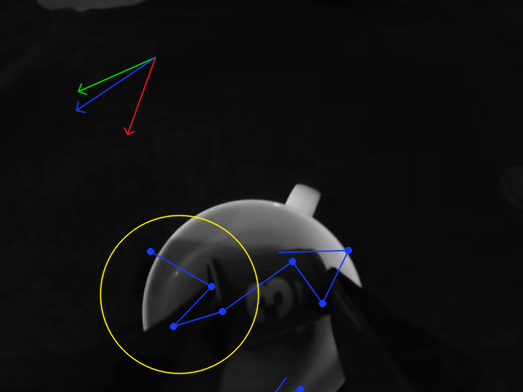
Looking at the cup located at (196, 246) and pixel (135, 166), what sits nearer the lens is the cup located at (196, 246).
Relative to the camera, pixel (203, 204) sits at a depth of 24 centimetres.
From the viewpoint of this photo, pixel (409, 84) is 30 centimetres away.
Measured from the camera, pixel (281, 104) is 28 centimetres away.
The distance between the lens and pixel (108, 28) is 29 centimetres.
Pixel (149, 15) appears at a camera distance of 30 centimetres.
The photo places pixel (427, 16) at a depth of 34 centimetres.
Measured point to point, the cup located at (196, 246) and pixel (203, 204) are 8 centimetres apart.
